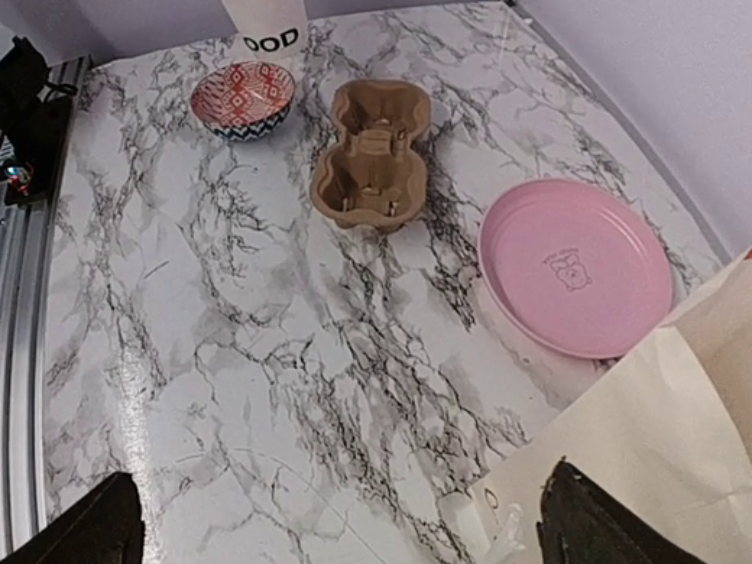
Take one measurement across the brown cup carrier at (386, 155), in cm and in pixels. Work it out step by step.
True span ≈ 9.2 cm
Opposite edges: (326, 152), (421, 157)
Span in the image = √((421 - 326)² + (157 - 152)²) = 95 px
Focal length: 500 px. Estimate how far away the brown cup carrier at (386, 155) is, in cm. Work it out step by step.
Depth = focal length × true span / span in the image = 500 × 9.2 / 95 = 48.4 cm
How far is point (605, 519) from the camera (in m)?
0.07
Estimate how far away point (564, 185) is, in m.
0.47
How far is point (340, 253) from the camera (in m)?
0.46
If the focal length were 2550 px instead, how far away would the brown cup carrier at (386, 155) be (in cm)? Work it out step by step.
Depth = focal length × true span / span in the image = 2550 × 9.2 / 95 = 246.9 cm
